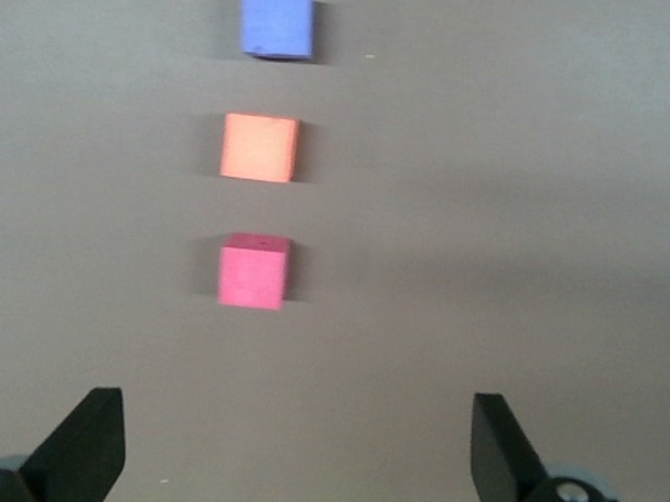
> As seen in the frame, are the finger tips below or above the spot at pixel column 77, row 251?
In the frame, the finger tips are below the spot at pixel column 77, row 251.
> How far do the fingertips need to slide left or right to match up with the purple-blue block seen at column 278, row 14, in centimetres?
Close to 4.2 cm to the left.
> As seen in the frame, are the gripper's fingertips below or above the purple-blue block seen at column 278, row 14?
In the frame, the gripper's fingertips are below the purple-blue block seen at column 278, row 14.
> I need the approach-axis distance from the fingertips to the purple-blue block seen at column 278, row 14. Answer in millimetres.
387 mm forward.
